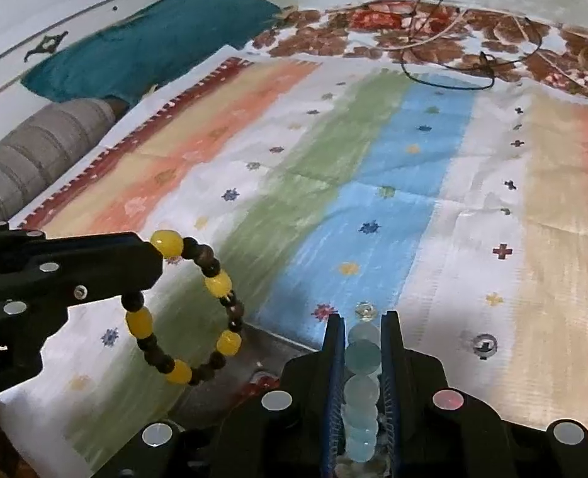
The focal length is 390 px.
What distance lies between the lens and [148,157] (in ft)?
1.994

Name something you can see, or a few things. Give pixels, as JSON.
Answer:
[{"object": "pale blue bead bracelet", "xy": [361, 390]}]

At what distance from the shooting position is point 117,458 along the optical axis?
6.3 cm

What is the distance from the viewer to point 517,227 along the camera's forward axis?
1.188ft

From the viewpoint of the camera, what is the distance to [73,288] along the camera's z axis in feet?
0.363

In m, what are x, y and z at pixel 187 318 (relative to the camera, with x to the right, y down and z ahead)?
(-0.103, 0.074, 0.353)

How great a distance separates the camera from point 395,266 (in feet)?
1.197

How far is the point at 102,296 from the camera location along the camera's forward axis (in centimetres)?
12.5

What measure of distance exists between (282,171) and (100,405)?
358 millimetres

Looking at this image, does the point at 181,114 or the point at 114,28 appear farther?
the point at 114,28

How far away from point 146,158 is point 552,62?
2.735 ft

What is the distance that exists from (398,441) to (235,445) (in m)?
0.033

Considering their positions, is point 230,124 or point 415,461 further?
point 230,124

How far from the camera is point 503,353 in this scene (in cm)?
27.1

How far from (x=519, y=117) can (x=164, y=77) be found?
2.419ft

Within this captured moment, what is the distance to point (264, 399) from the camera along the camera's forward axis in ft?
0.265

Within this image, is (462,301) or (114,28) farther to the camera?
(114,28)

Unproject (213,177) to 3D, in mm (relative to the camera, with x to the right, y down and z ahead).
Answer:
(-112, -84, 525)
